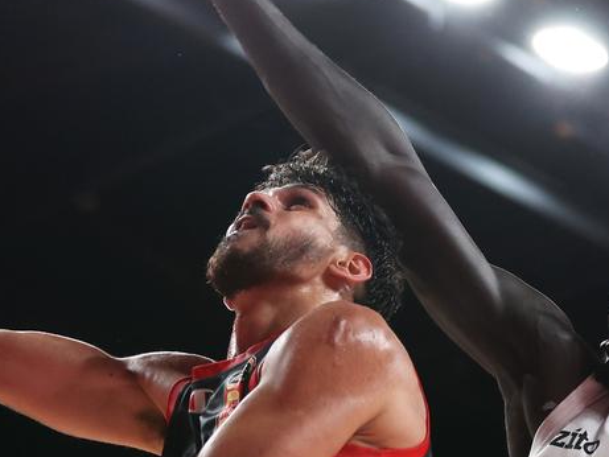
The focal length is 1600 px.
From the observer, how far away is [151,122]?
955 cm

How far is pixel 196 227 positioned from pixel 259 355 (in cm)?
771

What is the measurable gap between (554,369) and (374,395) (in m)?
0.71

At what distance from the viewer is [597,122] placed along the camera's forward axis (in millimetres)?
9184

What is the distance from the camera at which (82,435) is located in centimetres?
371

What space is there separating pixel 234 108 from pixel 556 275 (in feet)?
10.0

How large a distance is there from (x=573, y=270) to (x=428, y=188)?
7818mm

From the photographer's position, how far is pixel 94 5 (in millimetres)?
8523

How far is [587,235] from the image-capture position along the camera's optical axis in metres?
10.2

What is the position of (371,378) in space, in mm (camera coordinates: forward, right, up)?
(2795, 118, -263)

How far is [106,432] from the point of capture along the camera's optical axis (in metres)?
3.66

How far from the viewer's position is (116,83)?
30.1 feet

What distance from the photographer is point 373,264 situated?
3643mm

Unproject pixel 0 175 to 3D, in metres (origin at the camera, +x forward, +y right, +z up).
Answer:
(9.87, -1.88, 0.33)

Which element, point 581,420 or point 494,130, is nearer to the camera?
point 581,420

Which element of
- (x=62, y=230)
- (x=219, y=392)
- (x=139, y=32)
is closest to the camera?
(x=219, y=392)

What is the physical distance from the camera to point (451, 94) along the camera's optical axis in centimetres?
927

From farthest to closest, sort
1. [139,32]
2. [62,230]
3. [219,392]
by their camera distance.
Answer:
1. [62,230]
2. [139,32]
3. [219,392]

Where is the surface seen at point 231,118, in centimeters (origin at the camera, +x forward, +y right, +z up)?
(943, -43, 65)

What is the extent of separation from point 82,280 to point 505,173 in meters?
3.47

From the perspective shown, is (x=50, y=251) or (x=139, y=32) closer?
(x=139, y=32)

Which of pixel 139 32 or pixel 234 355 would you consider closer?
pixel 234 355

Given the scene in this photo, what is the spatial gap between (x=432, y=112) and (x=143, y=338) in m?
3.94
